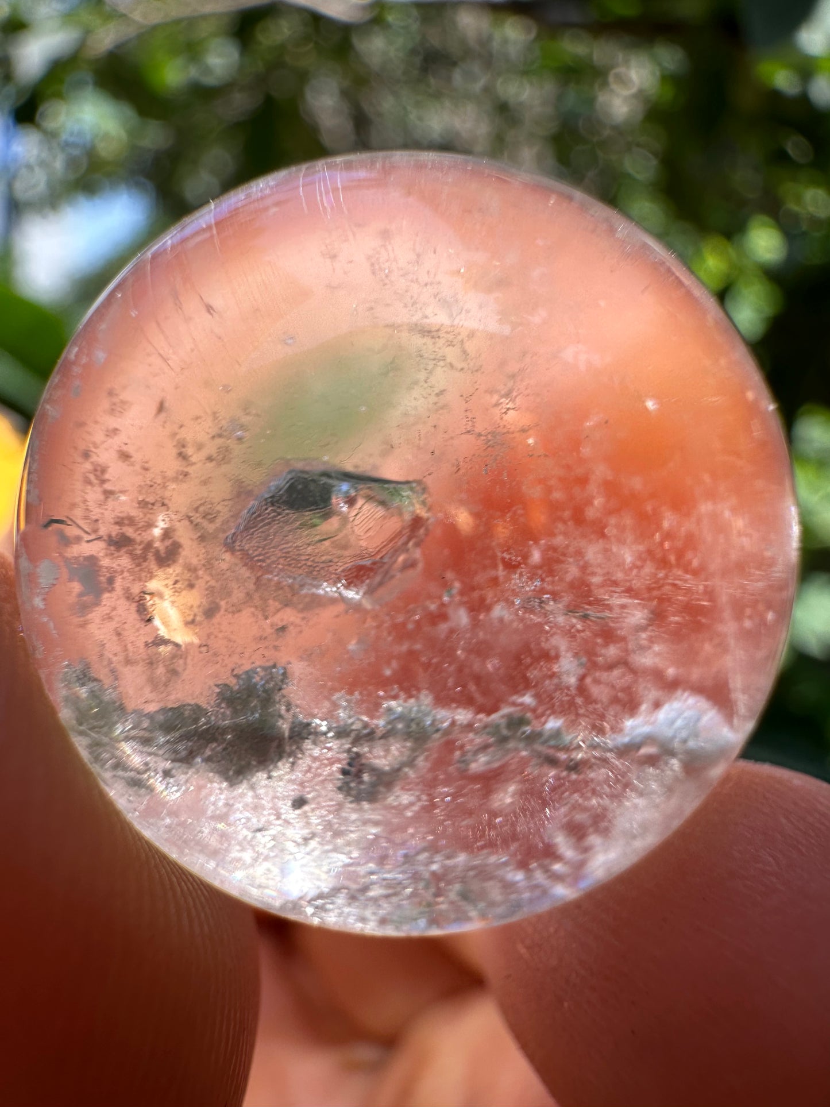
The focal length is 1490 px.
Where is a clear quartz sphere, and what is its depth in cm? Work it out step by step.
Pixel: (404, 542)
Endpoints: (194, 215), (620, 868)
Apparent span = sqrt((620 - 194)**2 + (868 - 215)**2) = 780 px
Real span ~ 2.6 cm
Distance = focal length * real span / apparent span = 1490 * 2.6 / 780 = 5.0 cm
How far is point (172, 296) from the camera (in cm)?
5.0
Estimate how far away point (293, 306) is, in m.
0.049
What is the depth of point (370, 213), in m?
0.050
